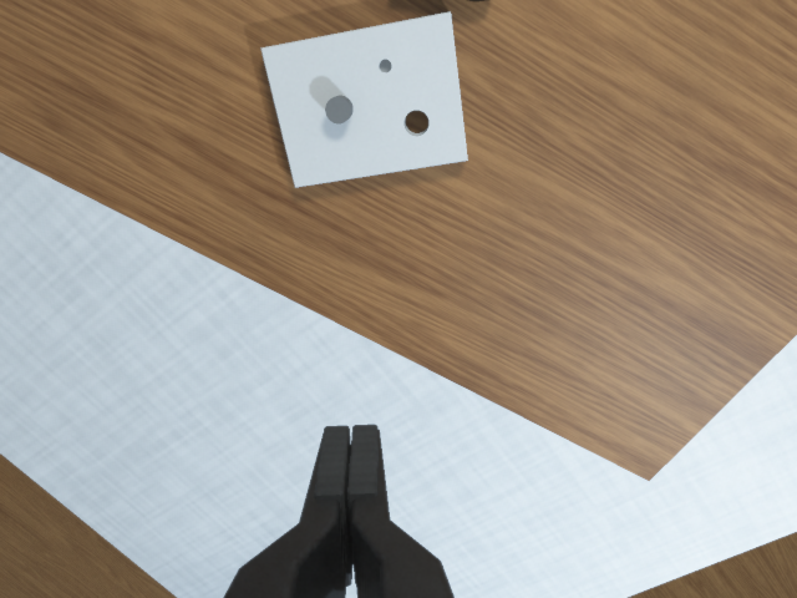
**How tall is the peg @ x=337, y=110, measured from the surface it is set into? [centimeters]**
About 0.8 centimeters

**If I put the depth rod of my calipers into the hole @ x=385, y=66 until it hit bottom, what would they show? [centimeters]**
About 0.4 centimeters

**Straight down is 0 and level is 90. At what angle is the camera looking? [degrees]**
About 25 degrees

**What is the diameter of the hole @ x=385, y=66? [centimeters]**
About 0.5 centimeters

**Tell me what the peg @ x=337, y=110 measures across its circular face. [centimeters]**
About 1.1 centimeters

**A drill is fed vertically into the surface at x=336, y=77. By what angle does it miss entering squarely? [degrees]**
About 0 degrees

